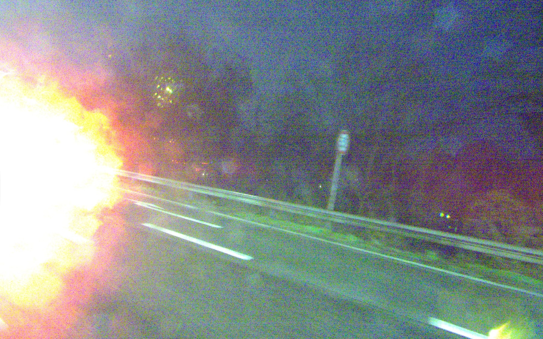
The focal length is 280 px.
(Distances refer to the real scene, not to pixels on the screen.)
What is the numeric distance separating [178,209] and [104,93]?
16.6m

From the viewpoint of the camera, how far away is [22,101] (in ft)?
127

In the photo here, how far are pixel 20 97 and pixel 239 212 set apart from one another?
45972 millimetres

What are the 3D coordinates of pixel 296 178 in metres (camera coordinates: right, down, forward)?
(1.42, 0.07, 16.42)

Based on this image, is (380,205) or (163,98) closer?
(380,205)

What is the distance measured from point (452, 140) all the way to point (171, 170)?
14694mm

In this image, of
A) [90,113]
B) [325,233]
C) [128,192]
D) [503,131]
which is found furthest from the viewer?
[90,113]

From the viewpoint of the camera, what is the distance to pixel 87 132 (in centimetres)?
2228

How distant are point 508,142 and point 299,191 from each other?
14.4 m

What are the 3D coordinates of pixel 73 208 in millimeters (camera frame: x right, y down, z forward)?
(-4827, 722, 6777)

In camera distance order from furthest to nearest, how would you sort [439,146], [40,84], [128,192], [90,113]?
[40,84]
[90,113]
[128,192]
[439,146]

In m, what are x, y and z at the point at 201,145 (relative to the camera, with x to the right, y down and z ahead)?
(-5.28, -2.28, 20.79)

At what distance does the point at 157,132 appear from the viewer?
20.5 m

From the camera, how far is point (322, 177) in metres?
14.9

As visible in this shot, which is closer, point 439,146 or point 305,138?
point 439,146

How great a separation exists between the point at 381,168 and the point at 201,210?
7.84 metres

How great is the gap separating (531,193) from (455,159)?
20.9 feet

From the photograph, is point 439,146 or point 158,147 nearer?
point 439,146

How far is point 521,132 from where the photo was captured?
17.2m

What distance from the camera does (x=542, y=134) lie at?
13.1 metres

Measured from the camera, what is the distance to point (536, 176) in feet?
41.8

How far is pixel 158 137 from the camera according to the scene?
20740 millimetres

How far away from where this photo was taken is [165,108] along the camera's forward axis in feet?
58.4
